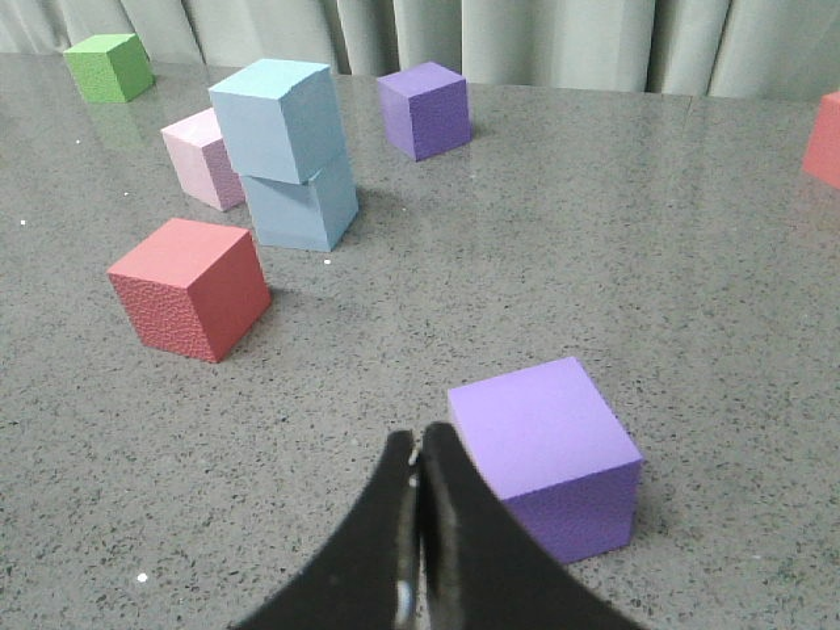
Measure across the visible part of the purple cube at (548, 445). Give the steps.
True size ≈ 8.9 cm
Edges: (501, 375), (618, 548)
Apparent size = √((618 - 501)² + (548 - 375)²) = 209 px
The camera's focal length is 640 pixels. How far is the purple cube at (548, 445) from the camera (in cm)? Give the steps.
Distance = focal length · true size / apparent size = 640 · 8.9 / 209 = 27.3 cm
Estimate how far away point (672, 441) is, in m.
0.324
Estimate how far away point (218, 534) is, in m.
0.309
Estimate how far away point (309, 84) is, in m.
0.428
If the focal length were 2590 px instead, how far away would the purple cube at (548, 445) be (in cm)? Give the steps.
Distance = focal length · true size / apparent size = 2590 · 8.9 / 209 = 110.3 cm
